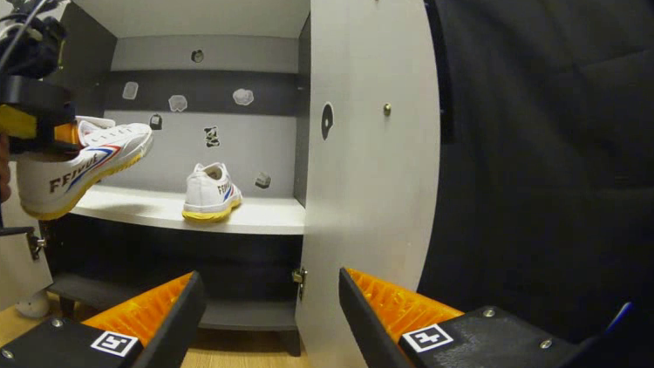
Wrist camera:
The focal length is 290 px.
Determine the additional camera distance of the spot at pixel (207, 50) over the grey cabinet shelf at (266, 216). Report lengths in cm. Digits only.
Answer:
12.6
Determine the additional camera distance of the spot at pixel (260, 46) over the spot at pixel (104, 212). Report lengths in cm. Digits only.
Answer:
28.1
Determine the additional camera distance of the shoe cabinet at (196, 5) over the spot at pixel (395, 170). Report lengths in cm. Digits only.
Answer:
24.6
Is the spot at pixel (374, 29) more in the foreground than the spot at pixel (450, 205)?
Answer:
Yep
Distance between the shoe cabinet at (196, 5) and the grey cabinet shelf at (266, 216) please
Report lengths in cm. Digits only.
Answer:
49.7
For this image, determine the depth of the spot at pixel (241, 172). Report lengths in cm. Digits only.
Answer:
64.4
